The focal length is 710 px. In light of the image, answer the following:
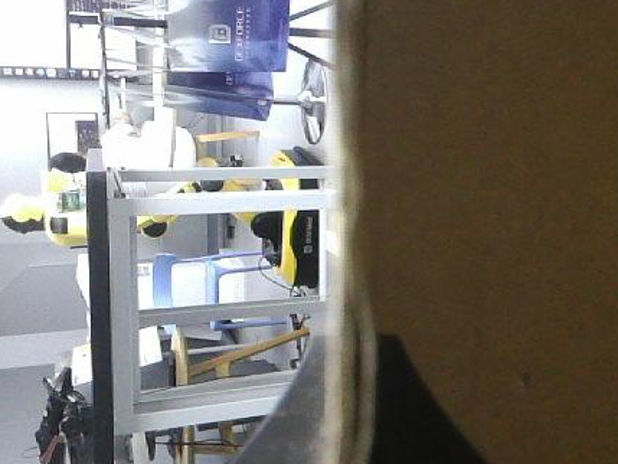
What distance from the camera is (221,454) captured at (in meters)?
3.87

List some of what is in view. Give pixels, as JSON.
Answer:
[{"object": "raised wall", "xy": [591, 179]}]

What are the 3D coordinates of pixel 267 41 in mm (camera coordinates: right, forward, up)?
(-157, 2672, 721)

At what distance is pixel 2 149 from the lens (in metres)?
5.76

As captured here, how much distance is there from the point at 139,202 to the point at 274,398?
2.424 feet

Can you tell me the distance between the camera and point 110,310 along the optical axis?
80.53 inches

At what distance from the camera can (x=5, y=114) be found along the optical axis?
5701 mm

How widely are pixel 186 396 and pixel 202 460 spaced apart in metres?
1.65

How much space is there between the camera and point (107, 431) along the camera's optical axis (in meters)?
2.13

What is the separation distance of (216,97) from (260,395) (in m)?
1.23

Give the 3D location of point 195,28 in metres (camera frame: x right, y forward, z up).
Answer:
(-0.406, 2.557, 0.732)

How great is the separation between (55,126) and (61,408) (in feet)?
11.18

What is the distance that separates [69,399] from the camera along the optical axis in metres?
2.86

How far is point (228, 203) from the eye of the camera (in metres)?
2.08

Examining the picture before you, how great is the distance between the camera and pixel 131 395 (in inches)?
85.26
